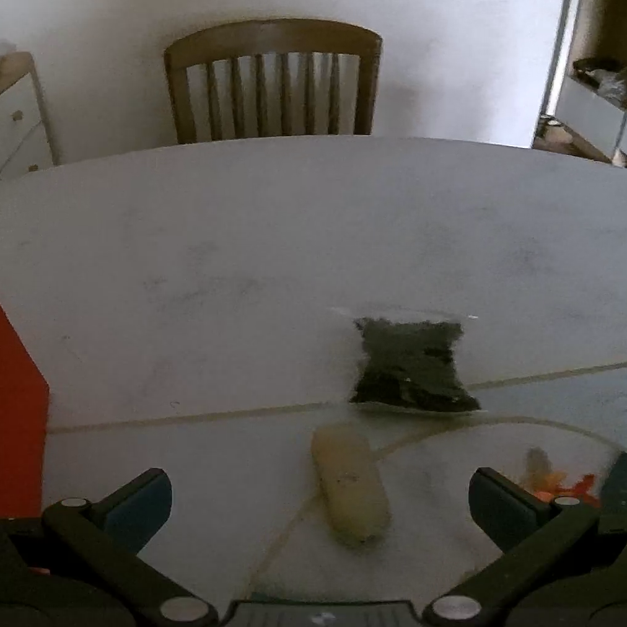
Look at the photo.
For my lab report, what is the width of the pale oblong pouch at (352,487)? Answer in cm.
2.4 cm
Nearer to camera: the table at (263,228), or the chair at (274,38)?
The table
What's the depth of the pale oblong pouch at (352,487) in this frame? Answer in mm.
173 mm
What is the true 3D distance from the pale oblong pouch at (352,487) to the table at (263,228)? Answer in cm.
19.4 cm
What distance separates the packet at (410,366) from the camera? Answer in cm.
21.0 cm
